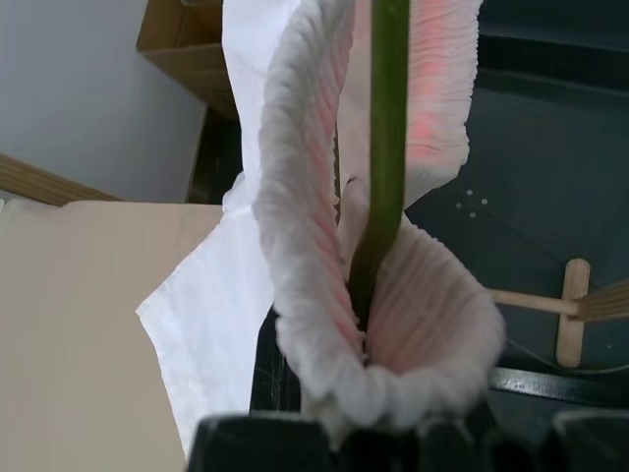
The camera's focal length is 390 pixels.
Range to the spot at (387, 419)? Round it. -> 7 cm
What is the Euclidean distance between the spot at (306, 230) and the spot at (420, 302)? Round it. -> 3 cm
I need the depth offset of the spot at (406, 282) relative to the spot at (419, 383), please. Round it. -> 2 cm
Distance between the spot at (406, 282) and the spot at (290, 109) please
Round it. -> 5 cm
